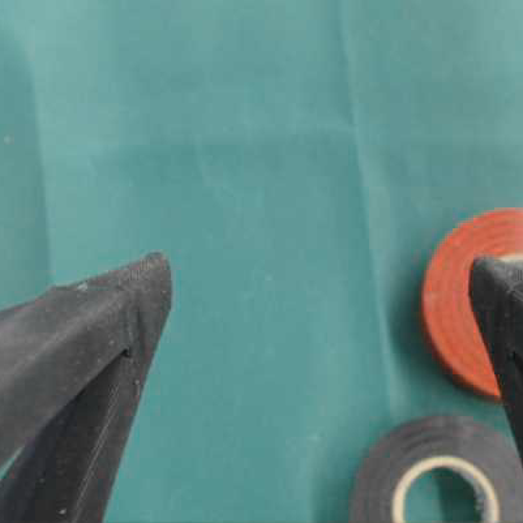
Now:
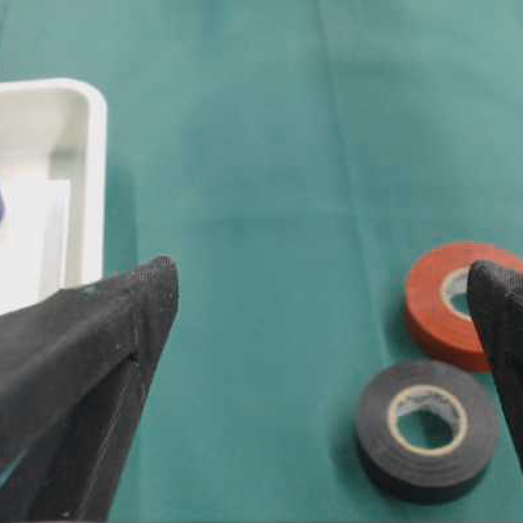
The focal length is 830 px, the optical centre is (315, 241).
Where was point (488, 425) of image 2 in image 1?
out of view
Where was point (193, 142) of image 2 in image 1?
[120, 5]
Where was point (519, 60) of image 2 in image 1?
out of view
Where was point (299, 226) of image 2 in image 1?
[275, 159]
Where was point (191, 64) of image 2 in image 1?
out of view
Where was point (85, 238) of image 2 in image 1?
out of view
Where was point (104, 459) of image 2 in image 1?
on the gripper
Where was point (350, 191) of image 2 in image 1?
[349, 95]
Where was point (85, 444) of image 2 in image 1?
on the gripper
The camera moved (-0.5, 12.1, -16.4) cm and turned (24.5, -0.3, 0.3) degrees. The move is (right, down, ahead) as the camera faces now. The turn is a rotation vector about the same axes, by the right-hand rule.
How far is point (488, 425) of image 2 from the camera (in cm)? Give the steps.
In image 1: out of view, so can't triangulate
Estimated depth ≈ 38.3 cm
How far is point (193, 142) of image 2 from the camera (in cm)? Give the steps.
In image 1: (120, 5)
Lens distortion: small
Corrected for the turn = (120, 5) rotated by (-24.5, 0.3, -0.3) degrees = (130, 368)
Disparity in y = 368 - 142 = 226 px
Pixels from centre = 368 - 241 = 127 px
Depth = (focal length · move down - pixels from centre · move ahead) / disparity = (830 · 12.1 - 127 · (-16.4)) / 226 = (10043 - (-2082.8)) / 226 = 12125.8 / 226 = 53.7 cm
